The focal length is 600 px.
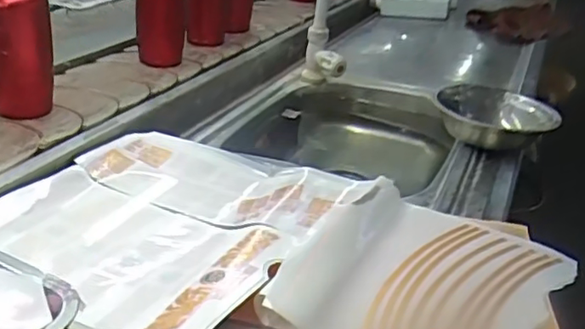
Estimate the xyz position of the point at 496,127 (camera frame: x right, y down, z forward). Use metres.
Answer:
(0.269, -0.048, 0.818)

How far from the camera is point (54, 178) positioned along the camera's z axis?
2.091 ft

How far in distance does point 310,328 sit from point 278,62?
30.90 inches

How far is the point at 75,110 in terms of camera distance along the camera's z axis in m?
0.853

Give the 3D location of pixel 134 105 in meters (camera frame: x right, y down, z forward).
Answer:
(-0.225, -0.084, 0.840)

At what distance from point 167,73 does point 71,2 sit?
62.1cm

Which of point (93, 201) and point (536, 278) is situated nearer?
point (536, 278)

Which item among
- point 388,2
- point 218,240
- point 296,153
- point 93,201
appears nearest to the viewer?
point 218,240

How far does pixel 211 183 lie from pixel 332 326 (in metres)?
0.283

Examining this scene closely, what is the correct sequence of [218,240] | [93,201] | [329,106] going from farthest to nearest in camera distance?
[329,106], [93,201], [218,240]

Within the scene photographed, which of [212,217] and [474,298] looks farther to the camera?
[212,217]

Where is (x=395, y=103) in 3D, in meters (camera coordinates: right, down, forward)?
(0.184, -0.110, 1.096)

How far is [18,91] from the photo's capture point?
78.2 cm

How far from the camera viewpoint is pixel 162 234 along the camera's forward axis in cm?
60.1

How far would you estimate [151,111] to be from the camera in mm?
832

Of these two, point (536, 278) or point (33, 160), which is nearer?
point (536, 278)

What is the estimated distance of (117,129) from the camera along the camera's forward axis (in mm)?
782

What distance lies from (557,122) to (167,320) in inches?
24.60

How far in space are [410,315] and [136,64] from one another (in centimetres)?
73.7

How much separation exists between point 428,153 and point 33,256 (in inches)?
25.31

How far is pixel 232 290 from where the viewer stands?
0.472 meters

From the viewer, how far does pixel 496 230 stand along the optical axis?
2.041 ft

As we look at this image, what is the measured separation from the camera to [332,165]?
952mm
